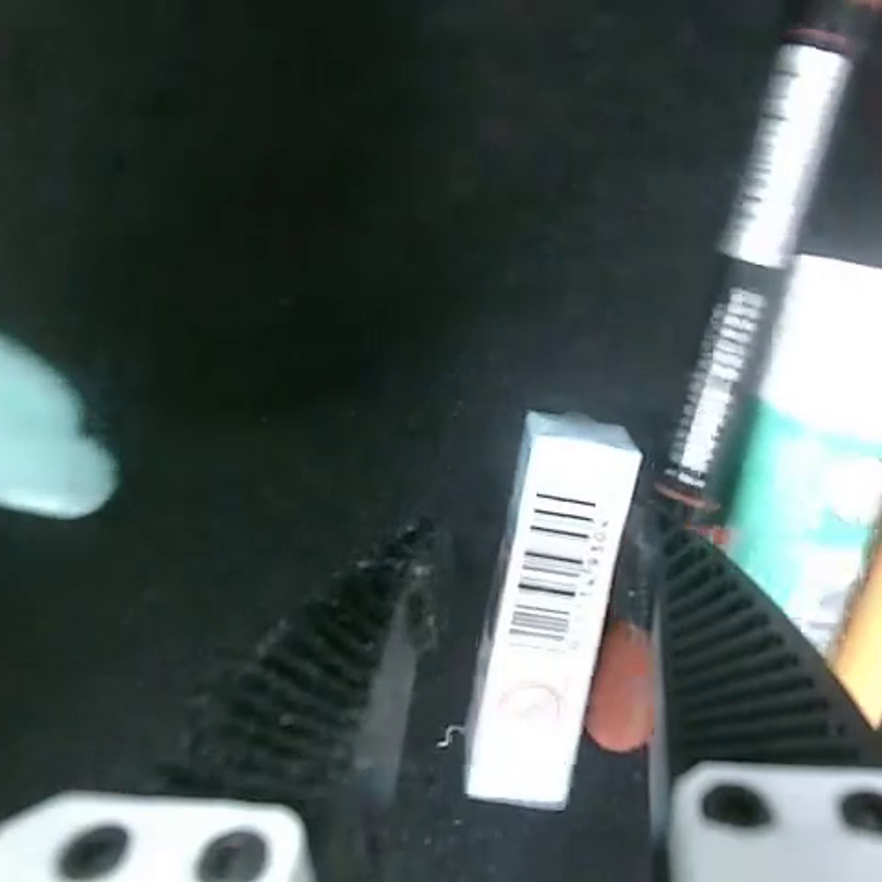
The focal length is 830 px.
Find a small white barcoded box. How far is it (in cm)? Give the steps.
Pixel: (552, 607)
Endpoints: (494, 602), (602, 623)
Size in pixels = sqrt((602 - 494)^2 + (623 - 602)^2) = 110 px
Actual size ≈ 1.7 cm
Distance from the camera = focal length * actual size / size in pixels = 830 * 1.7 / 110 = 12.8 cm
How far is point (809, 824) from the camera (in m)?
0.074
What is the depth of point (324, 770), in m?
0.086
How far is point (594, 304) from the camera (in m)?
0.125
